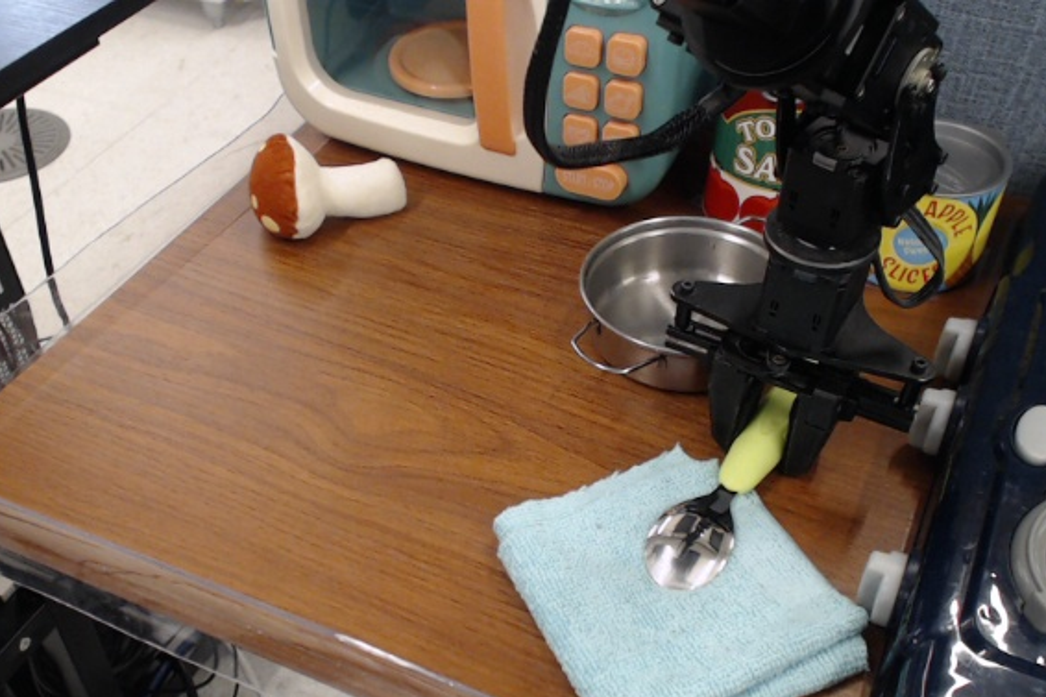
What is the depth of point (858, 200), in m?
0.368
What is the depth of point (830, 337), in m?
0.412
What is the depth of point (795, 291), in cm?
40.5
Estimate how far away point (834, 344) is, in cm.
42.2
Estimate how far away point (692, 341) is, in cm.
45.5
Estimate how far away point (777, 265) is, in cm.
40.2
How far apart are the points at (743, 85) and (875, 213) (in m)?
0.106
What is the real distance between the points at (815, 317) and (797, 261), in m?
0.030
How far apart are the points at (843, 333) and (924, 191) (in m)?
0.061
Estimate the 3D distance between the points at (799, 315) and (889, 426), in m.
0.059
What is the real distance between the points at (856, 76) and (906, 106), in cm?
2.5
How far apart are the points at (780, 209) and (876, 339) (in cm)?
7.0
